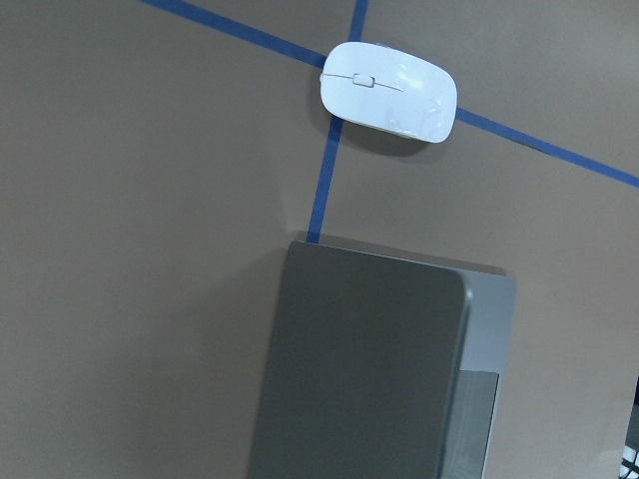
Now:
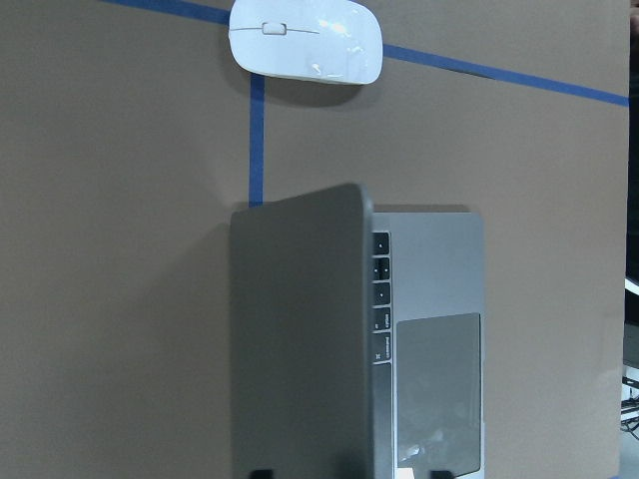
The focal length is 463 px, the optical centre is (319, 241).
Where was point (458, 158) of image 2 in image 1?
[504, 223]
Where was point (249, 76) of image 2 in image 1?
[330, 117]
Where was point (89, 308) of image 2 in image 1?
[149, 305]
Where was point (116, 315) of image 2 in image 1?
[171, 316]
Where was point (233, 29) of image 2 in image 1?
[326, 74]
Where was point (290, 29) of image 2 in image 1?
[377, 83]
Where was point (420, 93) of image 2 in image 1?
[481, 157]
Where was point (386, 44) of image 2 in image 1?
[459, 108]
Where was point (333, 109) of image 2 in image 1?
[400, 159]
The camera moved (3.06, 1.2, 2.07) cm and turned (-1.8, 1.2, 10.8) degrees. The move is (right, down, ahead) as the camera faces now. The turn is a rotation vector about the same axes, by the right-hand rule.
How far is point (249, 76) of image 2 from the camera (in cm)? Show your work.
Match in image 1: (330, 117)
Lens distortion: small
With the camera's turn undone = (330, 117) rotated by (1.8, -1.2, -10.8) degrees = (295, 102)
Shift in x = 295 - 249 = 46 px
Pixels from centre = 295 - 319 = -24 px
Depth = (focal length * move right - pixels from centre * move ahead) / shift = (463 * 3.06 - (-24) * 2.07) / 46 = (1416.78 - (-49.68)) / 46 = 1466.46 / 46 = 31.9 cm
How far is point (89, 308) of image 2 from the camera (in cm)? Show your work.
Match in image 1: (149, 305)
Lens distortion: small
With the camera's turn undone = (149, 305) rotated by (1.8, -1.2, -10.8) degrees = (153, 322)
Shift in x = 153 - 89 = 64 px
Pixels from centre = 153 - 319 = -166 px
Depth = (focal length * move right - pixels from centre * move ahead) / shift = (463 * 3.06 - (-166) * 2.07) / 64 = (1416.78 - (-343.62)) / 64 = 1760.4 / 64 = 27.5 cm
